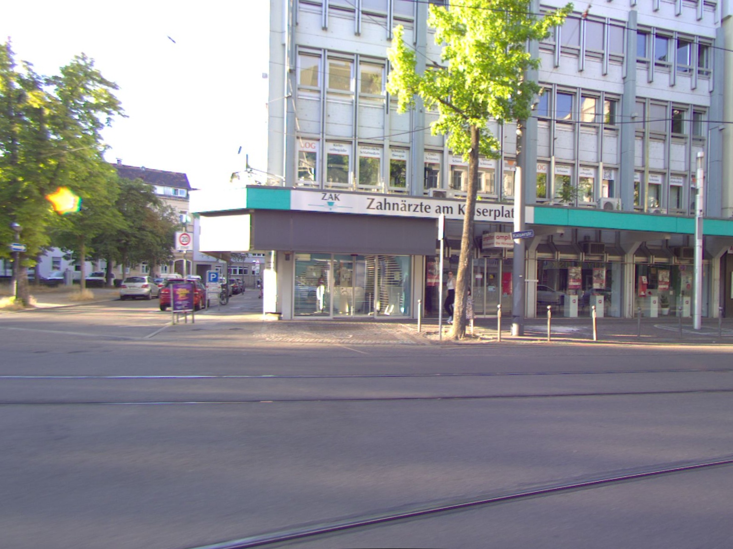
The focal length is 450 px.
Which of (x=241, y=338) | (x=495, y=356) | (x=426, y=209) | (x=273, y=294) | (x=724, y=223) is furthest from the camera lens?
(x=724, y=223)

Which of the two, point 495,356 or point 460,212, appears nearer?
point 495,356

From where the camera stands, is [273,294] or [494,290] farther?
[494,290]

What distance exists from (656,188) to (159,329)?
67.4ft

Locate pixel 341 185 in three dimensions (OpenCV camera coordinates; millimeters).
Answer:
(-867, -3098, 16479)

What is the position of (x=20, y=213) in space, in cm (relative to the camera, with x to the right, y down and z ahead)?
(-1496, -255, 2065)

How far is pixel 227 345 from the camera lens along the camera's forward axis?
962 centimetres

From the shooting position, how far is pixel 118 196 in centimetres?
3556

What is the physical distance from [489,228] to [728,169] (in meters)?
13.0

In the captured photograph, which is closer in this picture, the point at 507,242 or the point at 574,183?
the point at 507,242

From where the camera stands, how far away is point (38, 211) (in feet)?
70.0

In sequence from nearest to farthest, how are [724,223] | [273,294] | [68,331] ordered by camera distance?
[68,331] < [273,294] < [724,223]

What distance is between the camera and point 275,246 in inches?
609

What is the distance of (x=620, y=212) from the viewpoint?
1562 centimetres

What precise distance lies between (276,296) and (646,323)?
12.8m

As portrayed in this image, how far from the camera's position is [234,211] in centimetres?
1368

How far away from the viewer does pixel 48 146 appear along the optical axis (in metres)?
19.8

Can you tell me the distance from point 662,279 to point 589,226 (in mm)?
4420

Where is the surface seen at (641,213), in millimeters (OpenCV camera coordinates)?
(10040, -2147, 15833)

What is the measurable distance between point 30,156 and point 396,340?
19.2 m

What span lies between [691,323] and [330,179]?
1373 cm

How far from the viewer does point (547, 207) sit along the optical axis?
15012mm

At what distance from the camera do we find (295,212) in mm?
13579
